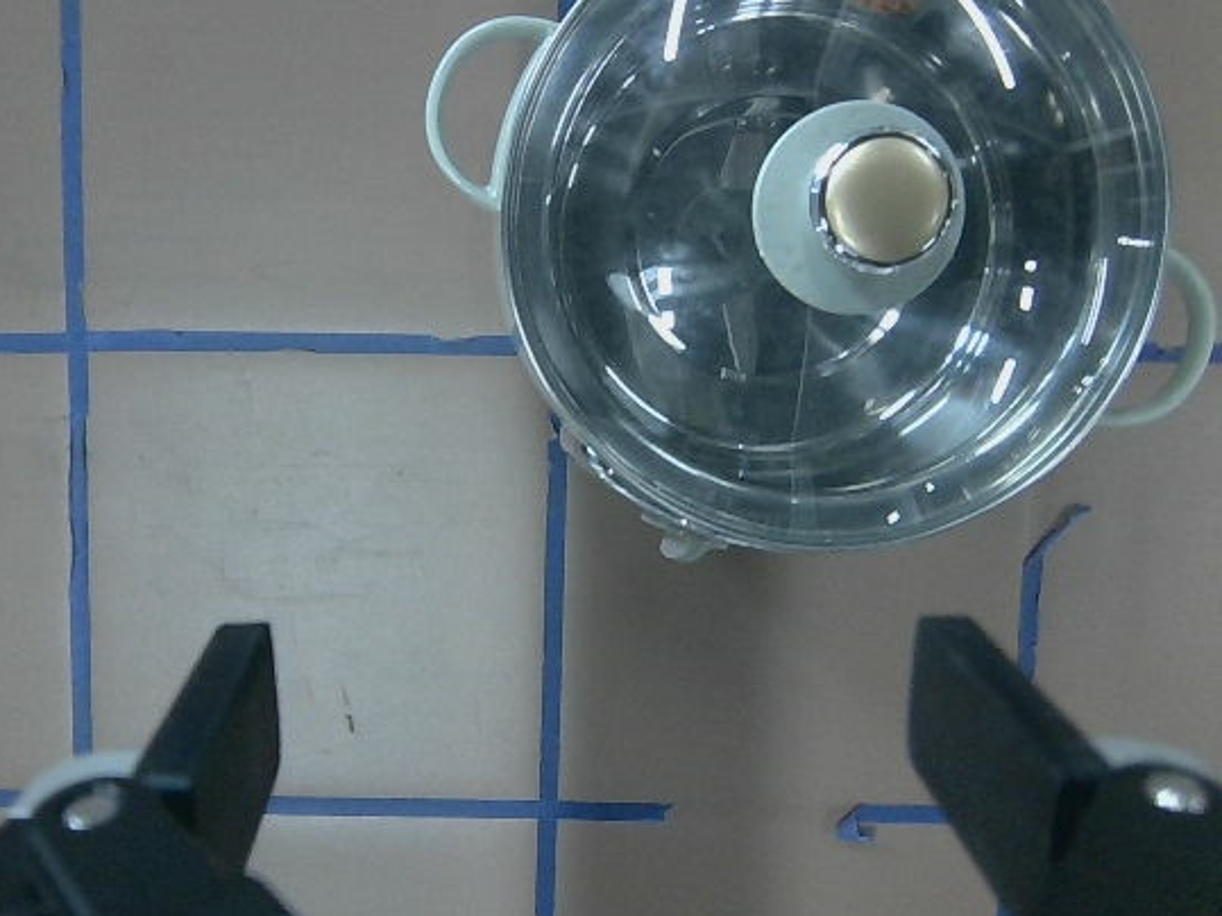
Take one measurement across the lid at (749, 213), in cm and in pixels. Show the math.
True size: about 23.6 cm
Edges: (504, 213), (1166, 213)
Size in the image = 1166 - 504 = 662 px
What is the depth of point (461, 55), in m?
0.39
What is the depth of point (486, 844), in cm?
54.3
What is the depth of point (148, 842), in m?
0.09
